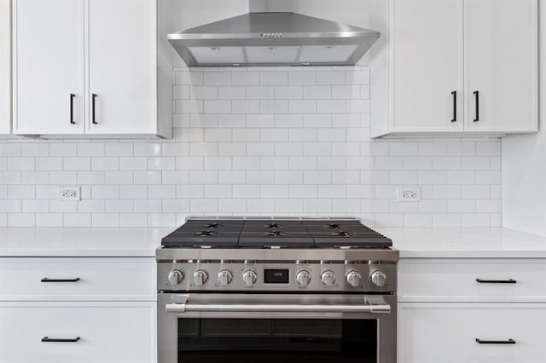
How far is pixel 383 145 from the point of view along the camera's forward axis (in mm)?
2596

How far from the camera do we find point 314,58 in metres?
2.42

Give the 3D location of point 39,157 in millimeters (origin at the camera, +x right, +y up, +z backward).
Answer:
(-1405, 146, -2578)

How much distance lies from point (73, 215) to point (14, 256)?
0.70 metres

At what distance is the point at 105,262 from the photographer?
191 cm

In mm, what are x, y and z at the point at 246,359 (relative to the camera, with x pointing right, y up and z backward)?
(-117, -775, -1866)

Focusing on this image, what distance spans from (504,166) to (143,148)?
2.16 metres

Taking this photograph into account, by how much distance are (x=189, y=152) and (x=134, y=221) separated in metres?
0.53

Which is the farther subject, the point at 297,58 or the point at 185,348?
the point at 297,58

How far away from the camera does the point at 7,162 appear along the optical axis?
258cm

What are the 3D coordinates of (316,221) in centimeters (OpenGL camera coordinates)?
(26, -24, -249)

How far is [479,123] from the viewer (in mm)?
2211

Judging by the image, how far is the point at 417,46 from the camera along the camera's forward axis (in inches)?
87.0

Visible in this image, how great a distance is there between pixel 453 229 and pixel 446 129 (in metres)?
0.64

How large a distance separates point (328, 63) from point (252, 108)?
53 centimetres

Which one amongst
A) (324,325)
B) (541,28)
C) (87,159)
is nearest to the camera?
(324,325)

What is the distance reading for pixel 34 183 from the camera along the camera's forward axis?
2.58 m

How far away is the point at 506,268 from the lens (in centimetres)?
188

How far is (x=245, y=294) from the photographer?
186 cm

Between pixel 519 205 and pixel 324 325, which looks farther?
pixel 519 205

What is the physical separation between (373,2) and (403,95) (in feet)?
2.09

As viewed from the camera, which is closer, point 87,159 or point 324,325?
point 324,325

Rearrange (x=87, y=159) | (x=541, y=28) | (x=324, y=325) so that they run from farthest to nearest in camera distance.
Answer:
(x=87, y=159)
(x=541, y=28)
(x=324, y=325)
